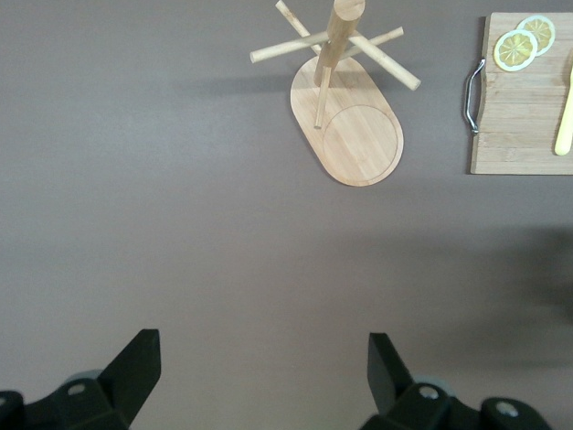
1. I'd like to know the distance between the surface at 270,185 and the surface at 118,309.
35.4 centimeters
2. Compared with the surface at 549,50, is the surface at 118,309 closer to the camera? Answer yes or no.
No
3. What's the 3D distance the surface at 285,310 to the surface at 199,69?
42.7 centimeters
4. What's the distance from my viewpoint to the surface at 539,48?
52.9 centimeters
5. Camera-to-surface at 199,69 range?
56.0 centimeters
